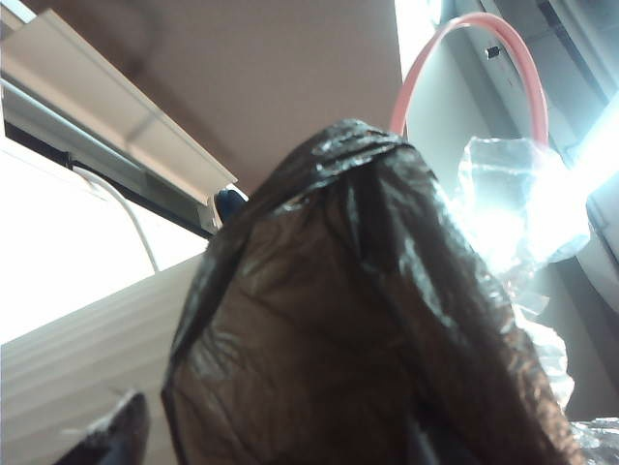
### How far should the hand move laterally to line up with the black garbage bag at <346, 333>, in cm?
1.6 centimetres to the right

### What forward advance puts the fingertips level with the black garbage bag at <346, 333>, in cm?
1.4 centimetres

